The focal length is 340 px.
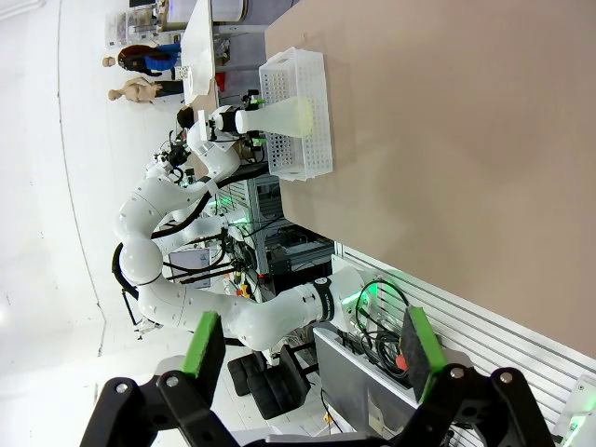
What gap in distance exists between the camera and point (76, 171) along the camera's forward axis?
11.769 ft

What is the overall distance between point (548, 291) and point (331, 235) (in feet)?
1.73

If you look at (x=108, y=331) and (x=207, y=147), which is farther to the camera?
(x=108, y=331)

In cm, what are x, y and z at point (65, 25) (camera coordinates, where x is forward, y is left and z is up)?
(311.6, 308.1, 266.1)

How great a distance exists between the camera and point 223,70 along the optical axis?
2873mm

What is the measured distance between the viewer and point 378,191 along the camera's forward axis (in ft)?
2.02

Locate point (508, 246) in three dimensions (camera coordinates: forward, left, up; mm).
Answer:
(385, -273, -24)

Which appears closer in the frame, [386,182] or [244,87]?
[386,182]

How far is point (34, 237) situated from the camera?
3.42m

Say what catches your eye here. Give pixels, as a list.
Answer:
- flask (280,115)

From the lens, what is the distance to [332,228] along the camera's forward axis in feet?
2.60

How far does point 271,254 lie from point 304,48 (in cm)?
161.6

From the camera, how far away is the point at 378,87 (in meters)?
0.55

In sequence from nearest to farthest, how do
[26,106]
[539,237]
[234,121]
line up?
[539,237], [234,121], [26,106]

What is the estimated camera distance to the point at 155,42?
11.648 feet

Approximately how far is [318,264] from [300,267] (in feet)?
0.61

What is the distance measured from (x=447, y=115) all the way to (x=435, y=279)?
26.2cm

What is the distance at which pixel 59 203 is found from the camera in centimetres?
352.7
